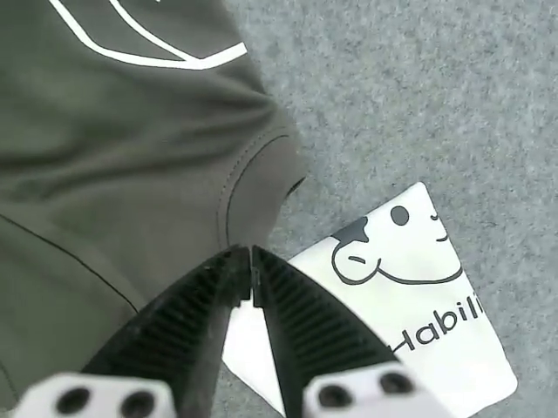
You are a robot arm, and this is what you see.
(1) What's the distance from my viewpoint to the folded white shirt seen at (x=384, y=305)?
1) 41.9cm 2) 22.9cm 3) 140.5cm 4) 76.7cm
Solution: 2
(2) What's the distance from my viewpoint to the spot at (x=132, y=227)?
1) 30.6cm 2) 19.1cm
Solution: 2
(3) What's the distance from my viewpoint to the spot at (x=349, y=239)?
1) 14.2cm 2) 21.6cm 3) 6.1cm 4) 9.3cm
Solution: 2
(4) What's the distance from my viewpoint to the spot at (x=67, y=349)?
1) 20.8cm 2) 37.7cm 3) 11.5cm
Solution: 1
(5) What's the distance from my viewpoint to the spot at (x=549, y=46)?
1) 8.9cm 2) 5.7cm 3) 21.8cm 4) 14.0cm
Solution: 3
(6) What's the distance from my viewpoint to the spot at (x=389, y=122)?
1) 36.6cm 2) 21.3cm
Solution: 2
